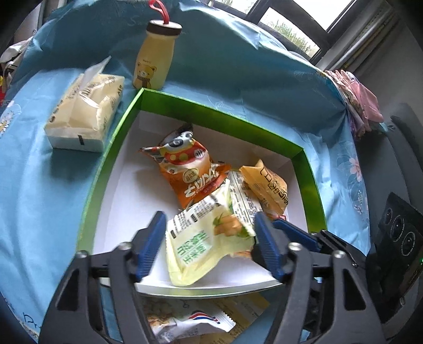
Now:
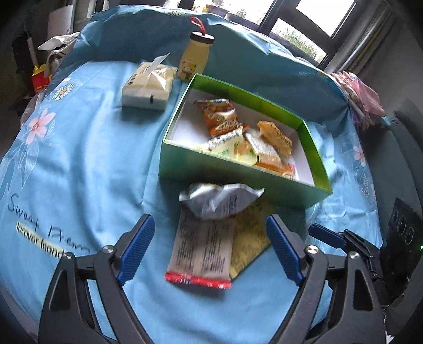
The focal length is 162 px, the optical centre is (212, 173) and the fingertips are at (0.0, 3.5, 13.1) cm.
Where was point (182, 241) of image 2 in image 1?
out of view
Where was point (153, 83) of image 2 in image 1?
[78, 117]
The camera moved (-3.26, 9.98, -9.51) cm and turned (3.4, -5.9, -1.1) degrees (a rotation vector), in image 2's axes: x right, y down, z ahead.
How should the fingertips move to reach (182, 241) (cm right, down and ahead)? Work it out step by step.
Match in image 1: out of view, so can't triangulate
Depth ≈ 17.1 cm
Right of the camera ≈ -3.4 cm
Down from the camera ≈ 7.7 cm
From the fingertips = (right, down, depth) - fingertips = (-3.4, 7.7, 17.1) - (0.0, 3.5, 13.1) = (-3.4, 4.2, 4.0) cm
Between the fingers? no
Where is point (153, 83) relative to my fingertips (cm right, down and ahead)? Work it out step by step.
Match in image 1: (78, 117)
Lens distortion: too large to triangulate
Depth ≈ 24.2 cm
Right of the camera ≈ -10.3 cm
Down from the camera ≈ -15.9 cm
From the fingertips = (right, down, depth) - fingertips = (-10.3, -15.9, 24.2) - (0.0, 3.5, 13.1) = (-10.3, -19.4, 11.1) cm
Between the fingers? no
